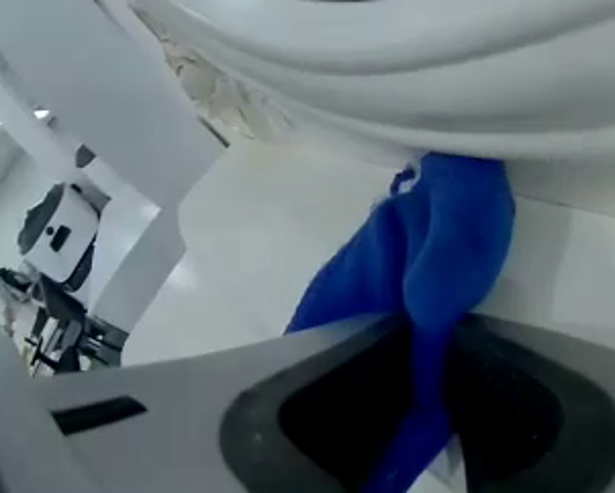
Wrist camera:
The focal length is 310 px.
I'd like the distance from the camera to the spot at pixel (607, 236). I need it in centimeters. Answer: 8.4cm
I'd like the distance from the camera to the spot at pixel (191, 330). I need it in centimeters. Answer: 45.0cm
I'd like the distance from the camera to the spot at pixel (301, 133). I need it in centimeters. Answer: 25.2cm
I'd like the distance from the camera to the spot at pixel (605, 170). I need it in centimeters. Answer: 6.6cm
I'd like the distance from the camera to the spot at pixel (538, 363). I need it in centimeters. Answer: 6.3cm
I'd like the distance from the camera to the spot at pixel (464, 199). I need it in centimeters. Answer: 9.9cm
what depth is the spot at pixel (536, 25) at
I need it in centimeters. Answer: 4.1cm
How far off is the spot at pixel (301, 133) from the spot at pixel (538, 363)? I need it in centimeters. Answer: 23.4cm
